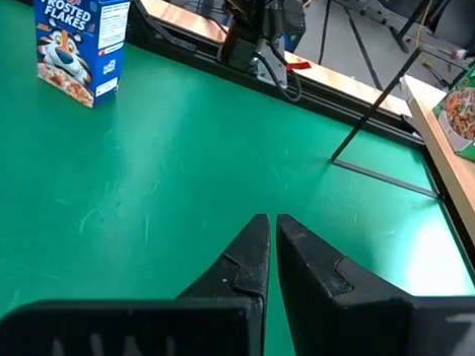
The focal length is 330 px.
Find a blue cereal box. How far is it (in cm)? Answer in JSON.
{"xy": [81, 20], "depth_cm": 30.0}
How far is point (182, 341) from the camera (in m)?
0.04
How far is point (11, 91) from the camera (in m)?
0.34
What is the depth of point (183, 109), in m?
0.42
